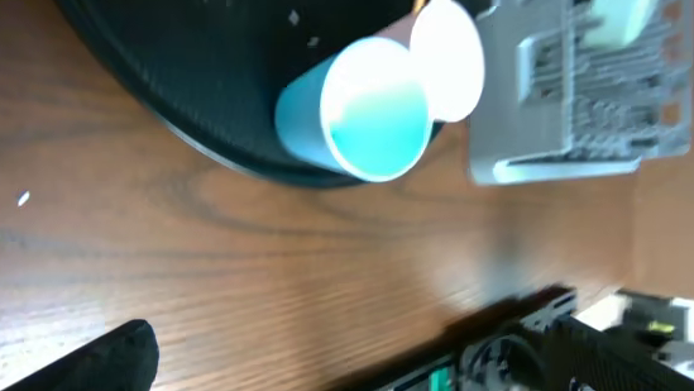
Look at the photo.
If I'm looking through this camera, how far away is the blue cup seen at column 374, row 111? about 270mm
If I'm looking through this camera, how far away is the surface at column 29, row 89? about 197mm
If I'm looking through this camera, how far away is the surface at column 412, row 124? about 252mm
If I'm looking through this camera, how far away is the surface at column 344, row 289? about 331mm
